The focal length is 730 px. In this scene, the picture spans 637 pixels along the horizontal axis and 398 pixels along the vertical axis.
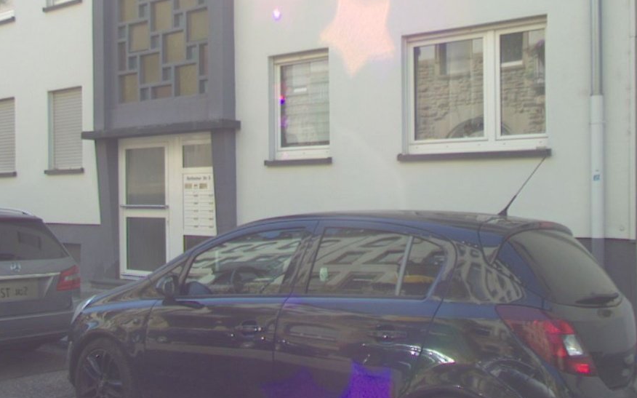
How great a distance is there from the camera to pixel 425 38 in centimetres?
844

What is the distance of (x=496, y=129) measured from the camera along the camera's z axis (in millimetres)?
7993

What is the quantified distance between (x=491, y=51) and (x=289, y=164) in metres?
2.89

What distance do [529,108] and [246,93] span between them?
3.73m

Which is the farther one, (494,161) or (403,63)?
(403,63)

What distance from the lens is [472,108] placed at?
847cm

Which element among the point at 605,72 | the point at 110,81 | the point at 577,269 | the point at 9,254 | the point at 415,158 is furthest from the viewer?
the point at 110,81

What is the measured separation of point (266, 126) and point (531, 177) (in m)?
3.60

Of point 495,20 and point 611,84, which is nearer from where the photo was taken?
point 611,84

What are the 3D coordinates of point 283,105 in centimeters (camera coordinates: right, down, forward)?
(-48, -122, 976)

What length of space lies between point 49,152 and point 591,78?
357 inches

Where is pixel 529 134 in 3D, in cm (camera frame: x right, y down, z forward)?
(224, -66, 785)

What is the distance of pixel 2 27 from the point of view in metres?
13.2

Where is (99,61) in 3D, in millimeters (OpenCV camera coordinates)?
(-3471, -2114, 11255)

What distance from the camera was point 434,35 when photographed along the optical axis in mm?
8350

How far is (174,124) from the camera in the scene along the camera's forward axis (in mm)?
10486

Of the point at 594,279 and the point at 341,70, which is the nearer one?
the point at 594,279

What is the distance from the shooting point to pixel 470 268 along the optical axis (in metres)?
3.38

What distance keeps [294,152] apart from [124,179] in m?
3.31

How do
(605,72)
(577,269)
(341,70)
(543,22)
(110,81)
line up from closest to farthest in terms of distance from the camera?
(577,269) < (605,72) < (543,22) < (341,70) < (110,81)

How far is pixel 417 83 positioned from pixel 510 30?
1221 millimetres

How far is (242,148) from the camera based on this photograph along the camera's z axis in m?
9.88

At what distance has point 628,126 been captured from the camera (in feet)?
23.3
